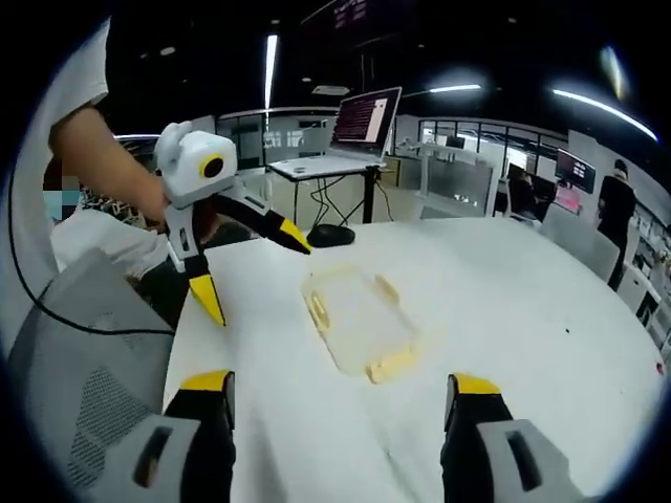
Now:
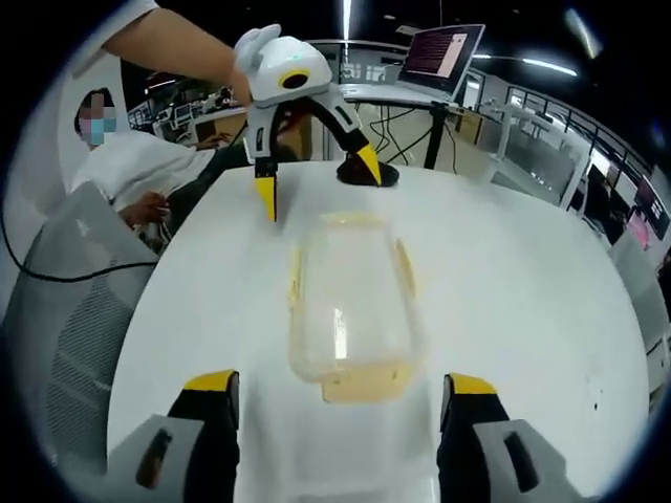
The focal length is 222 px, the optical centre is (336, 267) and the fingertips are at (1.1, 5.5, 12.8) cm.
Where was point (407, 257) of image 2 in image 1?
[388, 283]
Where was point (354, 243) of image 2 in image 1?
[344, 286]
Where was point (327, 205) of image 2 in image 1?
[311, 265]
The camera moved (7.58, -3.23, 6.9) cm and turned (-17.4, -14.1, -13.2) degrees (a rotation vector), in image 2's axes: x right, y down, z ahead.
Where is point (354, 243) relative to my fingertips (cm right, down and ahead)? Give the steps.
Same point in image 1: (344, 286)
Lens distortion: small
Corrected for the turn = (344, 286) rotated by (17.4, 14.1, 13.2) degrees = (404, 225)
Shift in x = 404 − 354 = 50 px
Pixels from centre = 404 − 336 = 68 px
Depth = (focal length × move right − pixels from centre × move ahead) / shift = (222 × 7.58 − 68 × 6.9) / 50 = (1682.76 − 469.2) / 50 = 1213.56 / 50 = 24.3 cm
Right of the camera = (x − centre x) × depth / focal length = (354 − 336) × 24.3 / 222 = 2.0 cm
Down from the camera = (y − centre y) × depth / focal length = (243 − 267) × 24.3 / 222 = -2.6 cm
From the fingertips = (right, down, depth) − fingertips = (2.0, -2.6, 24.3) − (1.1, 5.5, 12.8) = (0.9, -8.1, 11.5) cm
If I closed now, would that point be between the fingertips? no
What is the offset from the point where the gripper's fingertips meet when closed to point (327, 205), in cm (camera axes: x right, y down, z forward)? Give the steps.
Same point in image 1: (311, 265)
Lens distortion: small
Corrected for the turn = (311, 265) rotated by (17.4, 14.1, 13.2) degrees = (375, 196)
Shift in x = 375 − 327 = 48 px
Pixels from centre = 375 − 336 = 39 px
Depth = (focal length × move right − pixels from centre × move ahead) / shift = (222 × 7.58 − 39 × 6.9) / 48 = (1682.76 − 269.1) / 48 = 1413.66 / 48 = 29.5 cm
Right of the camera ≈ -1.2 cm
Down from the camera ≈ -8.5 cm
From the fingertips = (right, down, depth) − fingertips = (-1.2, -8.5, 29.5) − (1.1, 5.5, 12.8) = (-2.3, -14.0, 16.7) cm
If I closed now, would that point be between the fingertips? no
